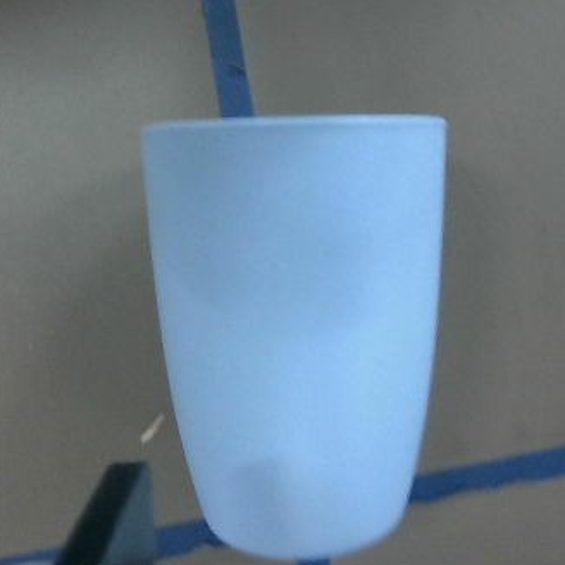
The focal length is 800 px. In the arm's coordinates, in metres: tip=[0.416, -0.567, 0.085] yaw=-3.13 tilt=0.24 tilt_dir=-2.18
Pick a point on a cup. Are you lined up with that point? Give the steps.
Cup: at (297, 224)
Spot straight below the gripper: (356, 448)
Error right in the picture: about -0.014 m
Error up in the picture: about 0.053 m
Picture right, in the arm's axes = (cos(yaw), sin(yaw)) = (cos(-3.13), sin(-3.13)) = (-1.000, -0.012)
Picture up, in the arm's axes = (-sin(yaw), cos(yaw)) = (0.012, -1.000)
Move = error right * picture right + error up * picture up = -0.014 * (-1.000, -0.012) + 0.053 * (0.012, -1.000) = (0.015, -0.053) m
Goal = tip + move = (0.416, -0.567) + (0.015, -0.053) = (0.431, -0.620) m
Distance to move = sqrt(0.015^2 + (-0.053)^2) = 0.055 m
Lined up (within 0.02 m)? 0.055 >= 0.02, so no
